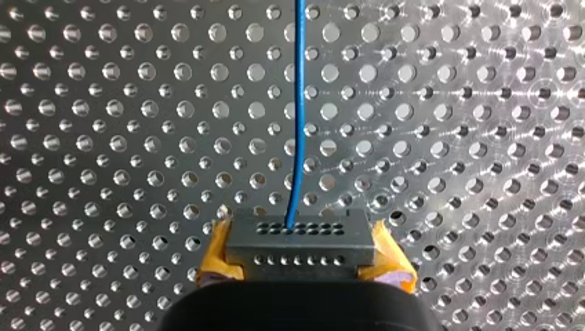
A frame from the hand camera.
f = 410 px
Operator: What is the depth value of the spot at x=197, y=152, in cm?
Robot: 23.7 centimeters
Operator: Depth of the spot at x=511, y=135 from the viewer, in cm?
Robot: 22.3 centimeters
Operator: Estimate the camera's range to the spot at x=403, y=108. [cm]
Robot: 22.5 centimeters
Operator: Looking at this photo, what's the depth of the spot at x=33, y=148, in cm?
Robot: 24.3 centimeters
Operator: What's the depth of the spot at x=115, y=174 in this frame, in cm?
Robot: 24.3 centimeters
